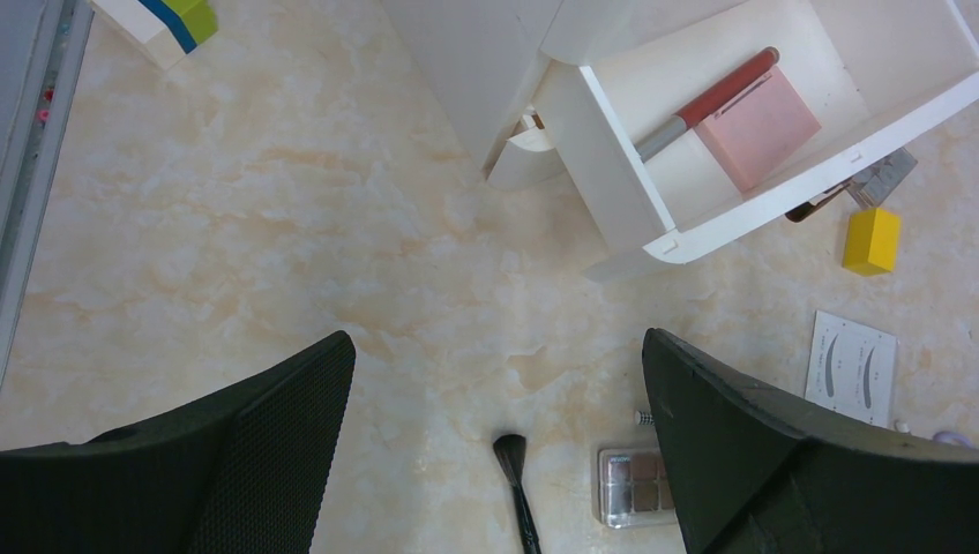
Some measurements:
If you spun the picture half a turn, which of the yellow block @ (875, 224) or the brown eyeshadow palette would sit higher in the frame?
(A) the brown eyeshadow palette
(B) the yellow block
A
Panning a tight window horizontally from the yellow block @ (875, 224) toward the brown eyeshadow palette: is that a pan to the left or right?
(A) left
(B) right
A
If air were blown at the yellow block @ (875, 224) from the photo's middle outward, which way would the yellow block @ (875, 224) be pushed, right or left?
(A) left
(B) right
B
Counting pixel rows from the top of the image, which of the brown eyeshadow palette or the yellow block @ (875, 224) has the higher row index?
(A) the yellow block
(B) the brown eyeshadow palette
B
